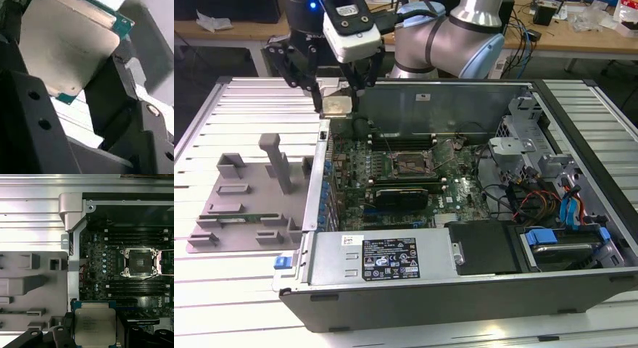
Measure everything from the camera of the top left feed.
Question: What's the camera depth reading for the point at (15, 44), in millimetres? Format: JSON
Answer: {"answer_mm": 107}

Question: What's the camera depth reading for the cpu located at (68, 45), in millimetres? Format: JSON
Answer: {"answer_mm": 142}

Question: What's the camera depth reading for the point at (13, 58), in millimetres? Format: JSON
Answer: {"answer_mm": 99}

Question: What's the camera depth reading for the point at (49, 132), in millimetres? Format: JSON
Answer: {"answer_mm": 76}

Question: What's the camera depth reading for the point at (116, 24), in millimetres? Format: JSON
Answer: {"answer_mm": 141}

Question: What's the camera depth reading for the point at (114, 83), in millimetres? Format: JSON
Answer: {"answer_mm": 139}

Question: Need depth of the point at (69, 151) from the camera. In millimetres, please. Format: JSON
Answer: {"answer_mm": 74}

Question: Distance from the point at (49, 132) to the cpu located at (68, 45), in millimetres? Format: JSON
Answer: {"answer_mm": 71}

